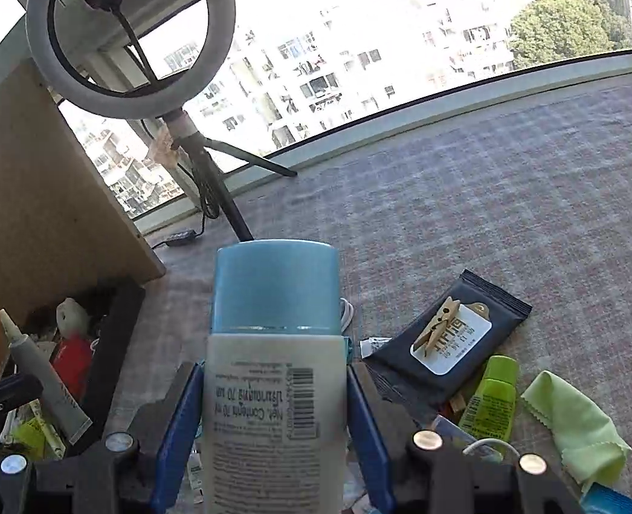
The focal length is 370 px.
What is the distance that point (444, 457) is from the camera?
71mm

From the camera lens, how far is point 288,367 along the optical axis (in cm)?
10.0

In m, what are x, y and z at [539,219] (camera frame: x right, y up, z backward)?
(0.241, 0.042, -0.346)

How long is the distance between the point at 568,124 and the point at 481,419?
1.383ft

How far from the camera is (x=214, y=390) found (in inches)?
4.08

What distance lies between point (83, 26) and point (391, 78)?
451 millimetres

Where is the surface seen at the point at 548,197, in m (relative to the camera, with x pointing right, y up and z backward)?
(0.265, 0.069, -0.357)

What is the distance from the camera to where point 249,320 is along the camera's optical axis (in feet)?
0.35

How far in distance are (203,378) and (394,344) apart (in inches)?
8.62

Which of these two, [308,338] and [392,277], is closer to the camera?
[308,338]

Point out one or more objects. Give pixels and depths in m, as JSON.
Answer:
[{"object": "white bottle", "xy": [275, 427], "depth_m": 0.096}]

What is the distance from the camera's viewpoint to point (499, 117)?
477 millimetres

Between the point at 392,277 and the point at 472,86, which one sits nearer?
the point at 392,277

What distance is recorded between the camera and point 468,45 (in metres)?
0.47

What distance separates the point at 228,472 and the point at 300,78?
1.782 feet

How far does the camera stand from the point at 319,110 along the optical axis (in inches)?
22.10

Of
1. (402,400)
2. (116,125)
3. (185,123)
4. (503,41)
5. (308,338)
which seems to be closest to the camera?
(308,338)

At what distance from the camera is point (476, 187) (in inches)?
16.21
